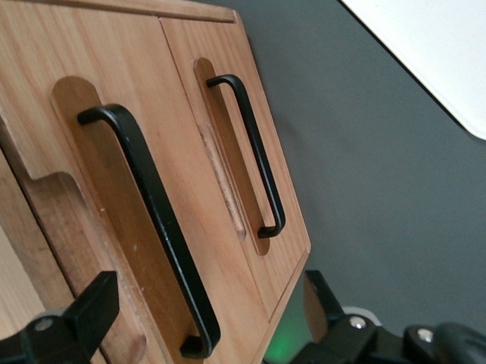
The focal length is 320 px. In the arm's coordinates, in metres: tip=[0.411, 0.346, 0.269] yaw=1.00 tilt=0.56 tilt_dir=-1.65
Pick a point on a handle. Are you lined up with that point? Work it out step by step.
Handle: at (115, 114)
Where the gripper would land: (332, 133)
Offset right in the picture ≈ -0.059 m
Offset up in the picture ≈ 0.073 m
Picture right, in the arm's axes = (cos(yaw), sin(yaw)) = (cos(1.00), sin(1.00)) = (0.540, 0.841)
Picture up, in the arm's axes = (-sin(yaw), cos(yaw)) = (-0.841, 0.540)
Move = offset right * picture right + offset up * picture up = -0.059 * (0.540, 0.841) + 0.073 * (-0.841, 0.540) = (-0.093, -0.010) m
Goal = tip + move = (0.411, 0.346) + (-0.093, -0.010) = (0.318, 0.336) m
Length of the move = sqrt((-0.093)^2 + (-0.010)^2) = 0.094 m
Lined up (within 0.02 m)? 0.094 >= 0.02, so no
